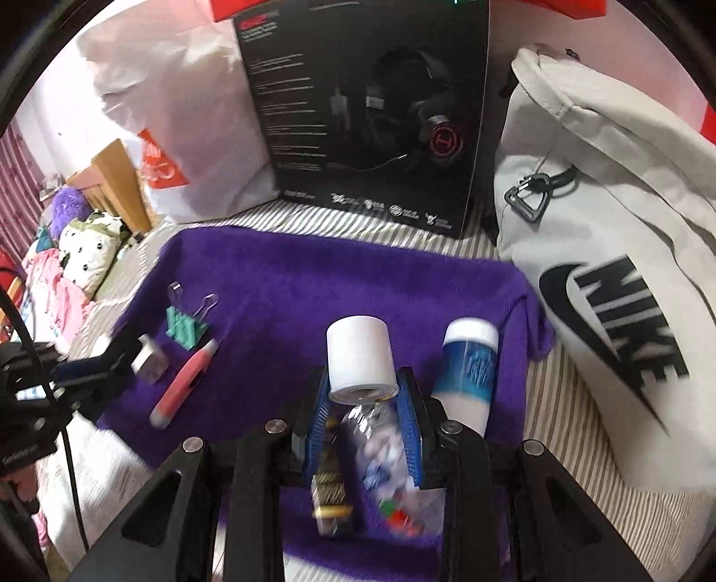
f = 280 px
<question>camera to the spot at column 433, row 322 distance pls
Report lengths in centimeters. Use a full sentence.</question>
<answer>The spot at column 433, row 322 has a depth from the camera of 19.3 centimetres.</answer>
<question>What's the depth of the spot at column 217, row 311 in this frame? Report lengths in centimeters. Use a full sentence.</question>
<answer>The distance from the camera to the spot at column 217, row 311 is 21.8 centimetres.</answer>
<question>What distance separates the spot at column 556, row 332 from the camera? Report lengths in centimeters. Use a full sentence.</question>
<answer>Judging by eye, the spot at column 556, row 332 is 16.9 centimetres from the camera.</answer>
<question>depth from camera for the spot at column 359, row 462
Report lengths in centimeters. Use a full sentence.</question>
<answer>Relative to the camera, the spot at column 359, row 462 sits at a depth of 13.0 centimetres.</answer>
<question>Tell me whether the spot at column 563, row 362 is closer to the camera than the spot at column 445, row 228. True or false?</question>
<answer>true</answer>
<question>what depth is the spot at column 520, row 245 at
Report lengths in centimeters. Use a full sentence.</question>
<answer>In this image, the depth of the spot at column 520, row 245 is roughly 18.4 centimetres.</answer>
